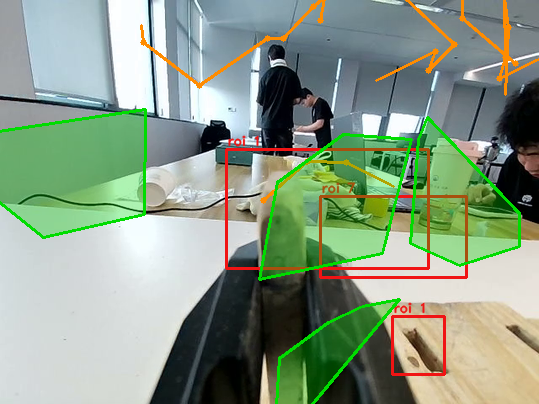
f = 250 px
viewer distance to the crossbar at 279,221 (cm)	6
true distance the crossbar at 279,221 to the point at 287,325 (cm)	3
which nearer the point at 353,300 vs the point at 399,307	point at 353,300
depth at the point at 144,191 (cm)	43
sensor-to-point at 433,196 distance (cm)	51
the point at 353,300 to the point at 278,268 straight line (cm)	2
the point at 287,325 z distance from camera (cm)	7
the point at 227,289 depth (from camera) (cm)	6
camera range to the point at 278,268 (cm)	7
